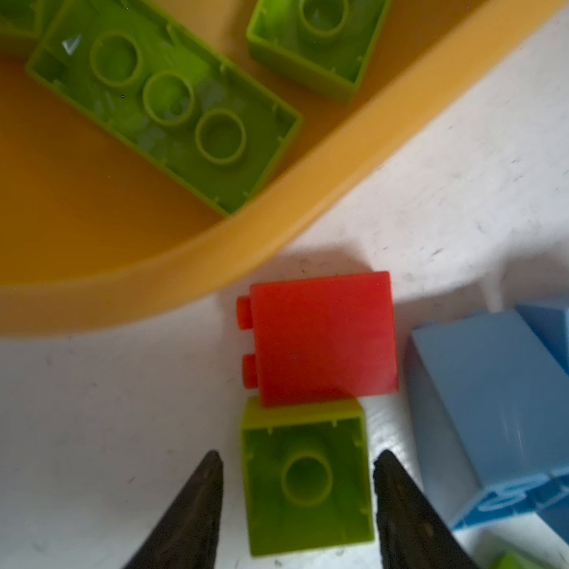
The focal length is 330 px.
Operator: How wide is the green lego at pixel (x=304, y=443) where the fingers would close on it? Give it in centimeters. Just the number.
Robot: 3.2
